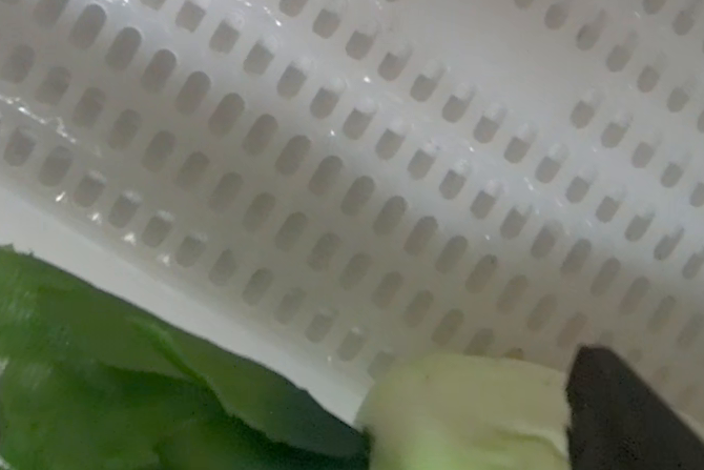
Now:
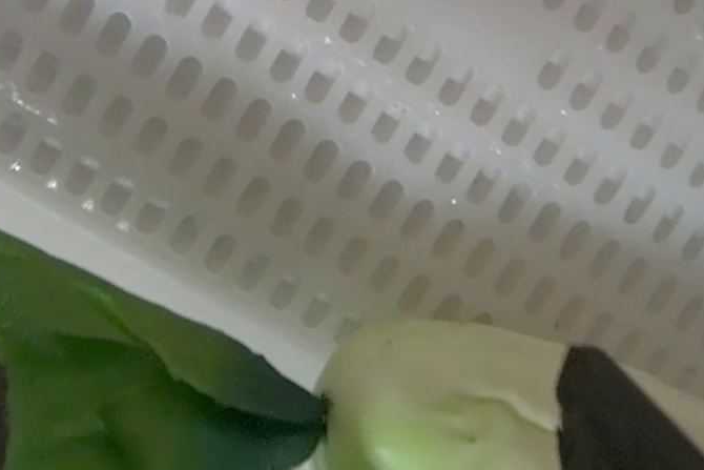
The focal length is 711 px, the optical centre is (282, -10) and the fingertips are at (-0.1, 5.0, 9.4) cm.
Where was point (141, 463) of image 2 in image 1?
out of view
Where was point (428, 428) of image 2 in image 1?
[470, 464]
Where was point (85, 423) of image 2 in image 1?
[139, 456]
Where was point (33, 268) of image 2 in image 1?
[83, 301]
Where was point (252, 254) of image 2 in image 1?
[289, 287]
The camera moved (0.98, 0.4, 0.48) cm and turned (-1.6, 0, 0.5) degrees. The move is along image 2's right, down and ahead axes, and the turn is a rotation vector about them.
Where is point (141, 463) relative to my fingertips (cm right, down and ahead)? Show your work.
Same point in image 1: out of view, so can't triangulate
Depth ≈ 12.0 cm
Right of the camera ≈ -2.4 cm
Down from the camera ≈ 7.5 cm
From the fingertips = (right, down, depth) - fingertips = (-2.4, 7.5, 12.0) - (-0.1, 5.0, 9.4) = (-2.3, 2.5, 2.6) cm
Between the fingers? no
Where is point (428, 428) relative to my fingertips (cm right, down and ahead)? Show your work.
Same point in image 1: (470, 464)
Lens distortion: small
Corrected for the turn = (470, 464) rotated by (1.6, 0, -0.5) degrees = (471, 434)
Disparity in x = 471 - 428 = 43 px
Pixels from centre = 471 - 282 = 189 px
Depth = (focal length · move right - pixels from centre · move ahead) / disparity = (711 · 0.98 - 189 · 0.48) / 43 = (696.78 - 90.72) / 43 = 606.06 / 43 = 14.1 cm
Right of the camera ≈ 2.9 cm
Down from the camera ≈ 8.1 cm
From the fingertips = (right, down, depth) - fingertips = (2.9, 8.1, 14.1) - (-0.1, 5.0, 9.4) = (3.0, 3.1, 4.7) cm
Between the fingers? no
